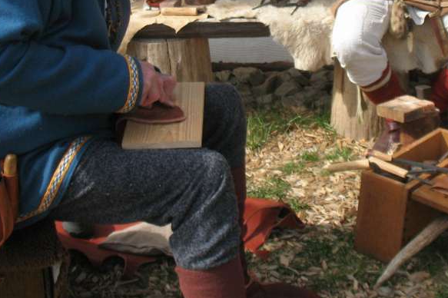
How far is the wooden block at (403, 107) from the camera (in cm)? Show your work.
Edges: (378, 116), (431, 101)
Real size ≈ 24.3 cm
Size in pixels = √((431 − 378)² + (116 − 101)²) = 55 px
Focal length ≈ 800 px
Depth = focal length × real size ÷ size in pixels = 800 × 24.3 ÷ 55 = 353.5 cm
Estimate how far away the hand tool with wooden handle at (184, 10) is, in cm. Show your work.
Edges: (159, 11), (204, 11)
Real size ≈ 24.4 cm
Size in pixels = 204 − 159 = 45 px
Depth = focal length × real size ÷ size in pixels = 800 × 24.4 ÷ 45 = 433.8 cm
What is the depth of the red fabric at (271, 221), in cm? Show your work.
Edges: (244, 225), (304, 225)
Real size ≈ 24.9 cm
Size in pixels = 304 − 244 = 60 px
Depth = focal length × real size ÷ size in pixels = 800 × 24.9 ÷ 60 = 332.0 cm
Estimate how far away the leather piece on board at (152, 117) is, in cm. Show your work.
Edges: (119, 124), (184, 115)
Real size ≈ 20.0 cm
Size in pixels = √((184 − 119)² + (124 − 115)²) = 66 px
Depth = focal length × real size ÷ size in pixels = 800 × 20.0 ÷ 66 = 242.4 cm
